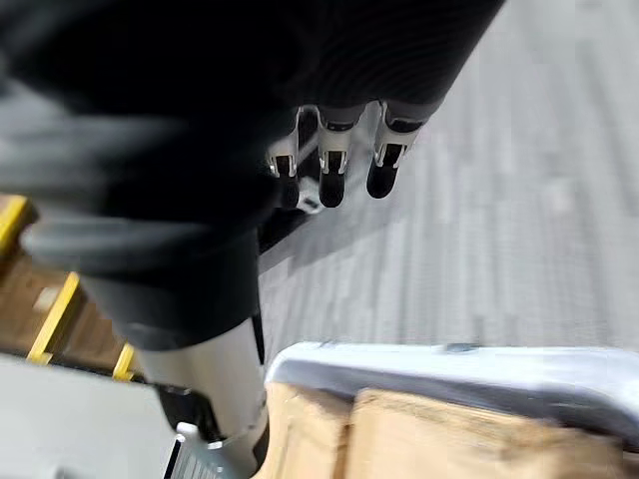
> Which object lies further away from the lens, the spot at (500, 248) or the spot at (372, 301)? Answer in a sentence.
Measured from the camera, the farther of the spot at (500, 248) and the spot at (372, 301) is the spot at (372, 301).
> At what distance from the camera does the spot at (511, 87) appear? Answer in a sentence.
From where the picture was taken, the spot at (511, 87) is about 808 mm away.
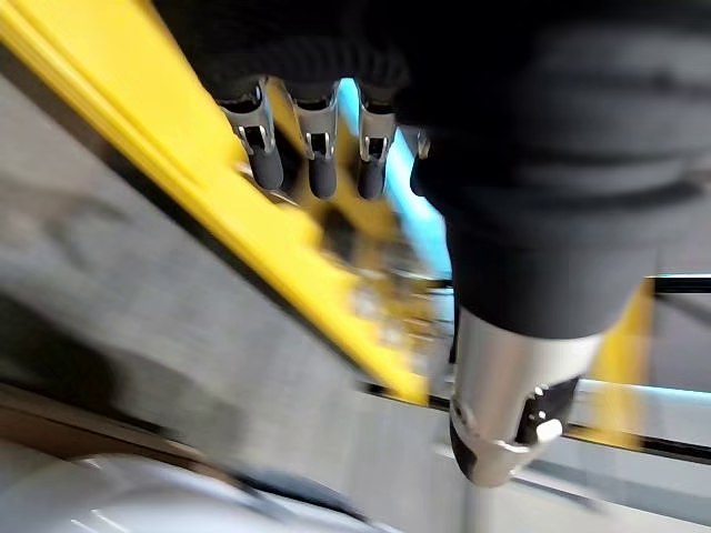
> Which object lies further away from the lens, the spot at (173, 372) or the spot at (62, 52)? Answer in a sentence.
Measured from the camera, the farther of the spot at (173, 372) and the spot at (62, 52) is the spot at (173, 372).
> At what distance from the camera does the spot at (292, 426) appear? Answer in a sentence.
From where the picture was taken, the spot at (292, 426) is about 818 mm away.
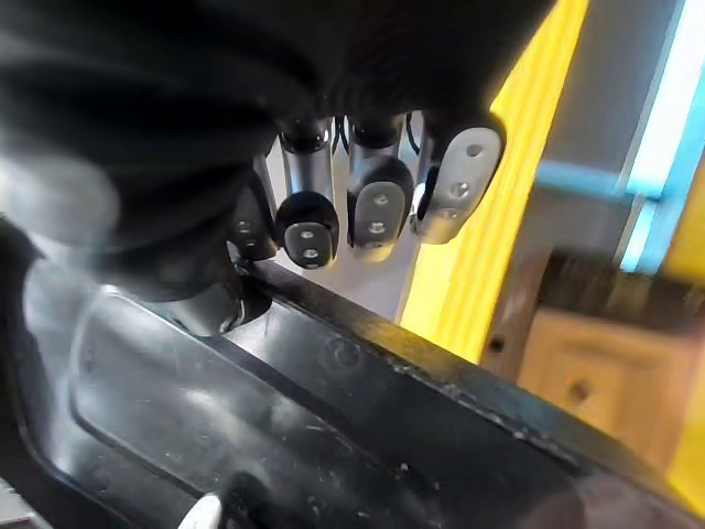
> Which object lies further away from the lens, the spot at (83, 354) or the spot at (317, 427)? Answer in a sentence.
Measured from the camera, the farther of the spot at (83, 354) and the spot at (317, 427) is the spot at (83, 354).
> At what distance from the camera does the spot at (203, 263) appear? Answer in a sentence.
From where the picture was taken, the spot at (203, 263) is about 77 mm away.
